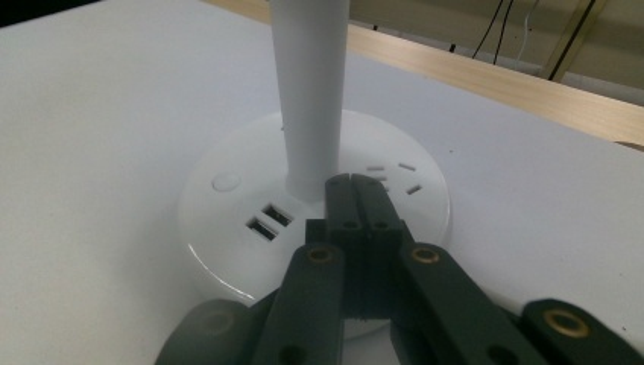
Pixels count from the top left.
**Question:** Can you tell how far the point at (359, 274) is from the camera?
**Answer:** about 8.0 cm

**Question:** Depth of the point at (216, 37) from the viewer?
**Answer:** about 31.8 cm

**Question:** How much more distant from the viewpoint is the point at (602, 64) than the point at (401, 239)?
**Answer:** about 96.2 cm

